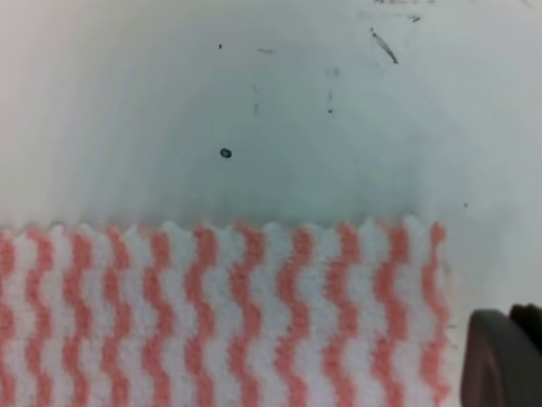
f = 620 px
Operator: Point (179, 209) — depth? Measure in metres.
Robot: 0.204 m
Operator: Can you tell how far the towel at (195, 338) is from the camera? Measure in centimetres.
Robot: 19.5 cm
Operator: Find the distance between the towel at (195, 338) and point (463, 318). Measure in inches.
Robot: 3.2 in
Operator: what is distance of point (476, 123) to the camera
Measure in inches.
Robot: 7.4 in
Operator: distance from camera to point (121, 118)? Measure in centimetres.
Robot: 21.4 cm
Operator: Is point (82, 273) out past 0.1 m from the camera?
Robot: yes
